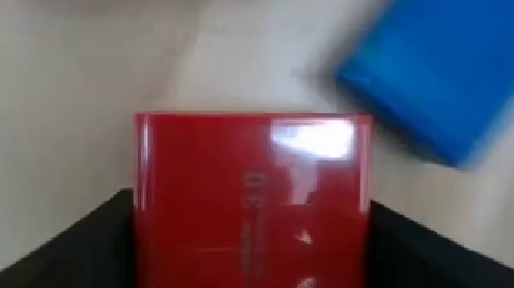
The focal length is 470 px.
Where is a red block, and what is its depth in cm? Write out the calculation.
Location: (252, 235)
Endpoints: (136, 249), (364, 249)
Size in the image = 364 - 136 = 228 px
True size ~ 4.2 cm
Distance from the camera = focal length * true size / size in the image = 470 * 4.2 / 228 = 8.7 cm
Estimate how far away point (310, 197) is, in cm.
8.5
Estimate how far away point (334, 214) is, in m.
0.085
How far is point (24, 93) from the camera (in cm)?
10.9
